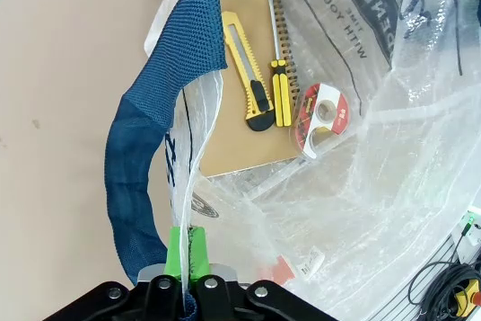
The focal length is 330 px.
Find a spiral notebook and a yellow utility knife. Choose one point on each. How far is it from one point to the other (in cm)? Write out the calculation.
Spiral notebook: pixel (235, 148), depth ~ 35.7 cm
Yellow utility knife: pixel (259, 117), depth ~ 35.1 cm
Difference in the image plane ~ 4.3 cm
Depth difference = 35.7 - 35.1 = 0.6 cm
Straight-line distance = sqrt(difference in the image plane**2 + depth difference**2) = sqrt(4.3**2 + 0.6**2) = 4.3 cm
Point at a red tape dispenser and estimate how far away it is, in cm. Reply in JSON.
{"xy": [323, 110], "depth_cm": 35.4}
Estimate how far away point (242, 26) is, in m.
0.35
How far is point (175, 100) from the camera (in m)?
0.13
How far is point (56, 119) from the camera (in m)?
0.38
